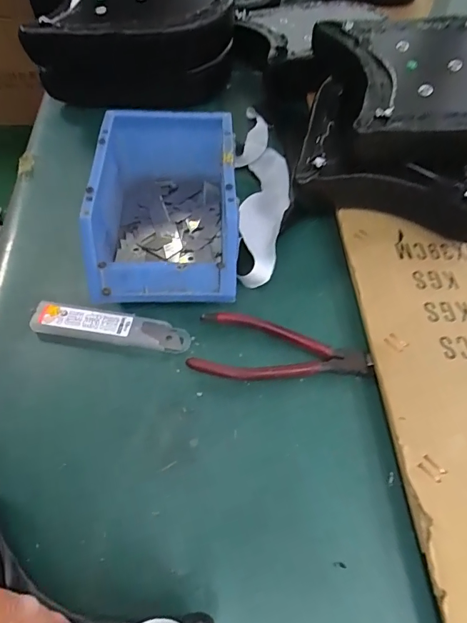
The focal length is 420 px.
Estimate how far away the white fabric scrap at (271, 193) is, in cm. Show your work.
Opposite edges: (252, 108), (257, 287)
Real size ≈ 18.7 cm
Size in pixels = sqrt((257 - 252)^2 + (287 - 108)^2) = 179 px
Distance = focal length * real size / size in pixels = 420 * 18.7 / 179 = 43.9 cm
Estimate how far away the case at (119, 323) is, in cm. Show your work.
Opposite edges: (31, 316), (190, 340)
Real size ≈ 13.2 cm
Size in pixels = sqrt((190 - 31)^2 + (340 - 316)^2) = 161 px
Distance = focal length * real size / size in pixels = 420 * 13.2 / 161 = 34.4 cm
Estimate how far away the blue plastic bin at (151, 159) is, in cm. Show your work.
Opposite edges: (158, 111), (158, 302)
Real size ≈ 17.1 cm
Size in pixels = 302 - 111 = 191 px
Distance = focal length * real size / size in pixels = 420 * 17.1 / 191 = 37.6 cm
